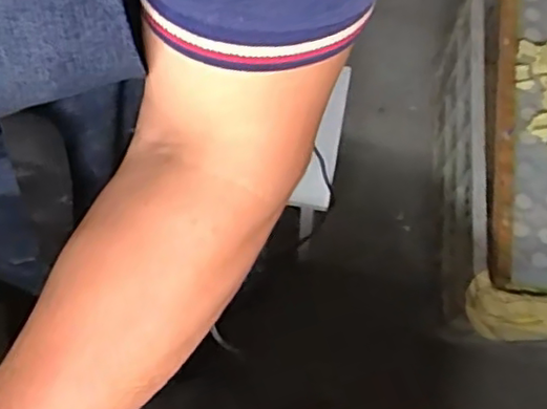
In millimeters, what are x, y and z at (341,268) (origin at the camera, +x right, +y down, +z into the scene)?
(145, 138, 1402)

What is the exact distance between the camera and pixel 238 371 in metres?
1.449

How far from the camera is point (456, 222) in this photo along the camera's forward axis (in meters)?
1.103

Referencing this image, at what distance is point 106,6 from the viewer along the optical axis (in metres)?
0.227

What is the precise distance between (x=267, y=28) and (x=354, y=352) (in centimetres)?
119.9

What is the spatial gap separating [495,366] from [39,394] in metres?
1.130

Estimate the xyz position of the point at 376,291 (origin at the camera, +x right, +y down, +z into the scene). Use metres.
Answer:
(0.213, 0.180, 1.368)

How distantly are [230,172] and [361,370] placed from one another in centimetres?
115.2

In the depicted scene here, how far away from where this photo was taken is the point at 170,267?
283 mm

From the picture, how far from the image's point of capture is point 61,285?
30.6 cm

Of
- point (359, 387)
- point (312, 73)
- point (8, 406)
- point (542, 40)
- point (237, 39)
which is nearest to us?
point (237, 39)

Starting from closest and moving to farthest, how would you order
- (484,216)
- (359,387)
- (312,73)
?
(312,73)
(484,216)
(359,387)

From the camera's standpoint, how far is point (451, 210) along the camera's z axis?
1133 millimetres

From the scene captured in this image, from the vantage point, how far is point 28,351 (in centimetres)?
30.3

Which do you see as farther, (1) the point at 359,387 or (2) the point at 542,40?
(1) the point at 359,387

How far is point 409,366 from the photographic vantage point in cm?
131.4

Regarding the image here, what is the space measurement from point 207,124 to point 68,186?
180 millimetres

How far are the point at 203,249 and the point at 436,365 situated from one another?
1.123 meters

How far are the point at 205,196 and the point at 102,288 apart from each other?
6.3 centimetres

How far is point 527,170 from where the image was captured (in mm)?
997

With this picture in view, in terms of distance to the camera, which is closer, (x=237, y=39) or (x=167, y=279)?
(x=237, y=39)

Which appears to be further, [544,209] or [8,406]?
[544,209]

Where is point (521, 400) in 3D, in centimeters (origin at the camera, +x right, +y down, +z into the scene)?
(46.6, 36.8, 122.7)
